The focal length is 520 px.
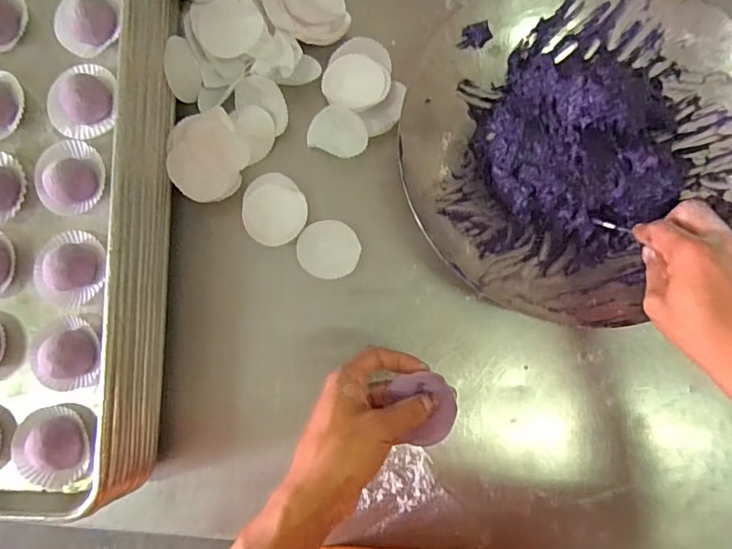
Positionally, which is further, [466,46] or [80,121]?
[466,46]

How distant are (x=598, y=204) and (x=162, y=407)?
0.436 meters

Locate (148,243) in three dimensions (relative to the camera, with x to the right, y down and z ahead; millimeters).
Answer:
(-192, -28, 443)

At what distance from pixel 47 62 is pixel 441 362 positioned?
452 millimetres

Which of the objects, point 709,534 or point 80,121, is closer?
point 80,121

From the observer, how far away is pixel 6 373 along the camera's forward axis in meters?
0.401

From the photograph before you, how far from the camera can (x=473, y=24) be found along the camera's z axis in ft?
1.563

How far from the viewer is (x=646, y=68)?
49.6 cm

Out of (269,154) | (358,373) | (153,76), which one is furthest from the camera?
(269,154)

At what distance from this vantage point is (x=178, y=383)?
19.17 inches

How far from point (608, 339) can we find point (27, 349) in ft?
1.668

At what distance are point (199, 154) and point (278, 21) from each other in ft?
0.488

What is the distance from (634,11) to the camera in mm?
483

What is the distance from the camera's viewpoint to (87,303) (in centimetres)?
40.4

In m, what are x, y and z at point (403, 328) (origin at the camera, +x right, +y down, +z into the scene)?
(0.035, 0.052, 0.498)

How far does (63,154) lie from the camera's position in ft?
1.352

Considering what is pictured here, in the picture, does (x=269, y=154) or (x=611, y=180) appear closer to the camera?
(x=611, y=180)

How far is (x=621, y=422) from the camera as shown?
49.8 centimetres

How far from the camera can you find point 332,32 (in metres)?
0.511

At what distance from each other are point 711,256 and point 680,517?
27.6 cm

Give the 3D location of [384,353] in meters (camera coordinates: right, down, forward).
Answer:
(0.015, 0.064, 0.420)

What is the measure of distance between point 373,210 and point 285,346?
6.19 inches

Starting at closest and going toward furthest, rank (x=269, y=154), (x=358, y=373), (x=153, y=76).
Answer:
(x=358, y=373) < (x=153, y=76) < (x=269, y=154)
